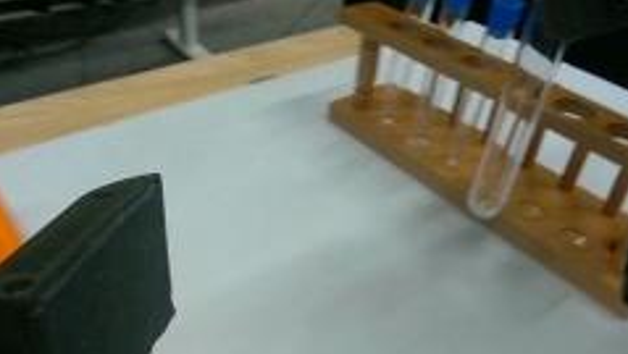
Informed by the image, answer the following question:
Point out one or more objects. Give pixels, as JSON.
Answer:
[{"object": "wooden rack", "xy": [524, 179]}]

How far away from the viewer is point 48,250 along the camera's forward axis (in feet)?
0.24

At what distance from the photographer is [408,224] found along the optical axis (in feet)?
1.11

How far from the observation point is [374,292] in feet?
0.96

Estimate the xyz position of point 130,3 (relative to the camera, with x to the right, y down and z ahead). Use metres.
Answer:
(-0.694, -0.657, 2.211)

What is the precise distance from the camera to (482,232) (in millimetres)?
336

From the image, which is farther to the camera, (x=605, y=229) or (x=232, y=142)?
(x=232, y=142)

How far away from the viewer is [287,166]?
1.237ft

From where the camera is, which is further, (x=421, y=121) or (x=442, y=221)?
(x=421, y=121)

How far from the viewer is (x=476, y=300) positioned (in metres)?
0.29

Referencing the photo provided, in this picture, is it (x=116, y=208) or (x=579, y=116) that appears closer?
(x=116, y=208)

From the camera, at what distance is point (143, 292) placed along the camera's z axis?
0.09m

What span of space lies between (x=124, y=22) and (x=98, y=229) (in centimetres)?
217.4

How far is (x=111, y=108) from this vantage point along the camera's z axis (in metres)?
0.46

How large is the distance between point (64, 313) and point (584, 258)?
0.29 meters

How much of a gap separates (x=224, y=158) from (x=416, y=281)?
0.15 m

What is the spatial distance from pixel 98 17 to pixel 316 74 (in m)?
1.84

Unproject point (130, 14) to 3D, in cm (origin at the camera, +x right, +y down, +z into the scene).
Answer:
(-67.2, -59.7, 213.8)
